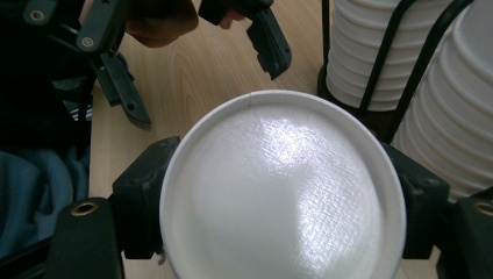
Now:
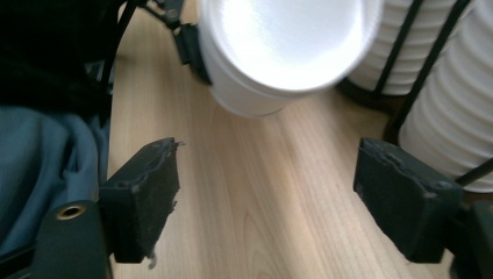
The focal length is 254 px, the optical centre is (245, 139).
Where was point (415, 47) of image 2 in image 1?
[398, 65]
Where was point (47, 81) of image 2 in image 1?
[15, 117]
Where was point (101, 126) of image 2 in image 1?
[79, 156]
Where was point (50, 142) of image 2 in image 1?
[19, 183]
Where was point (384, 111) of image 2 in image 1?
[371, 128]
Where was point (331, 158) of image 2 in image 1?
hidden
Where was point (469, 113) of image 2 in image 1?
[457, 143]
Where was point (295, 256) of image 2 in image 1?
out of view
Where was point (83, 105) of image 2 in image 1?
[58, 136]
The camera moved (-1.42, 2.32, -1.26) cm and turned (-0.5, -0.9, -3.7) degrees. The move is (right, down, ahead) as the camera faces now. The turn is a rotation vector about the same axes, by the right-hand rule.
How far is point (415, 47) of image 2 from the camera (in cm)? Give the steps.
Same point in image 1: (398, 65)
Lens distortion: small
Corrected for the turn = (398, 65) rotated by (0.5, 0.9, 3.7) degrees = (408, 72)
Shift in y = 72 - 47 = 25 px
Pixels from centre = 72 - 139 = -67 px
Depth = (focal length * move down - pixels from centre * move ahead) / shift = (254 * 2.32 - (-67) * (-1.26)) / 25 = (589.28 - 84.42) / 25 = 504.86 / 25 = 20.2 cm
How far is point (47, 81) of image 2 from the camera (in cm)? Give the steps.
Same point in image 1: (15, 117)
Lens distortion: small
Corrected for the turn = (15, 117) rotated by (0.5, 0.9, 3.7) degrees = (24, 101)
Shift in x = 24 - 47 = -23 px
Pixels from centre = 24 - 245 = -221 px
Depth = (focal length * move right - pixels from centre * move ahead) / shift = (254 * (-1.42) - (-221) * (-1.26)) / (-23) = (-360.68 - 278.46) / (-23) = -639.14 / (-23) = 27.8 cm
